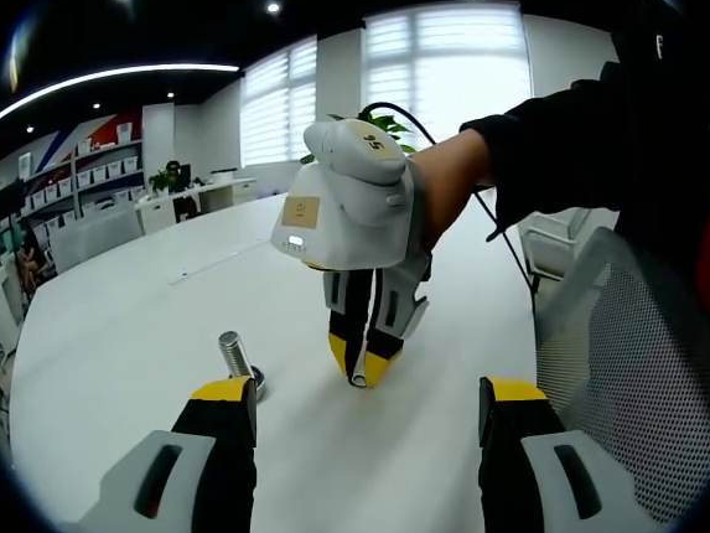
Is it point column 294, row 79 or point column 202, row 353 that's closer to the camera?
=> Point column 202, row 353
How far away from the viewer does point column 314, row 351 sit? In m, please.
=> 0.3 m
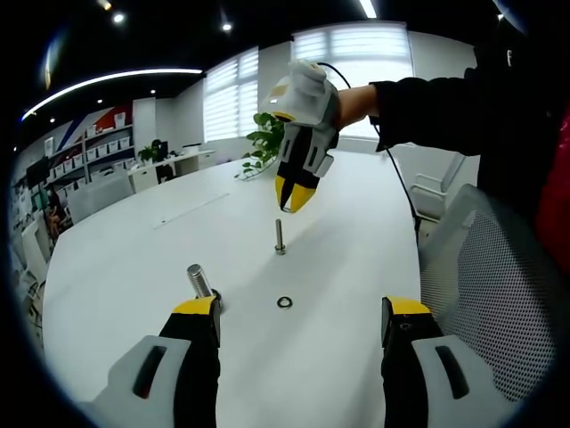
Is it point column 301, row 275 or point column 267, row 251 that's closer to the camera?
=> Point column 301, row 275
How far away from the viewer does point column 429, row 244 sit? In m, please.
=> 0.3 m
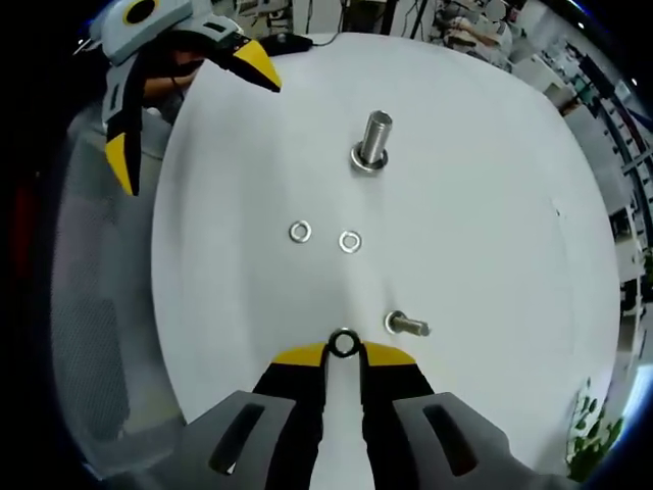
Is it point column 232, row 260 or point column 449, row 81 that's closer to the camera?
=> Point column 232, row 260
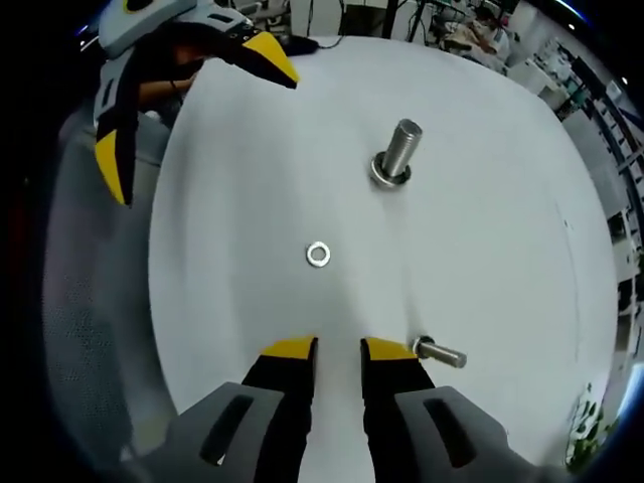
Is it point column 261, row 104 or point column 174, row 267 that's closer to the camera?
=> Point column 174, row 267
